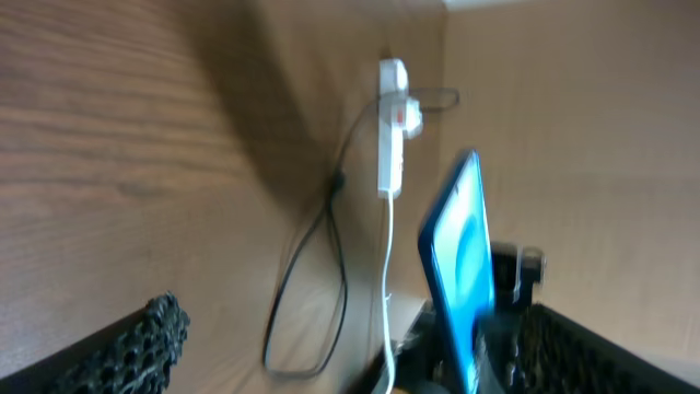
Query: How far left/right must the TCP travel to sit in line with the phone?
Result: Right 4.9 centimeters
Query: Give the along-axis distance from the fingertip plane to the phone.
Result: 7.4 centimeters
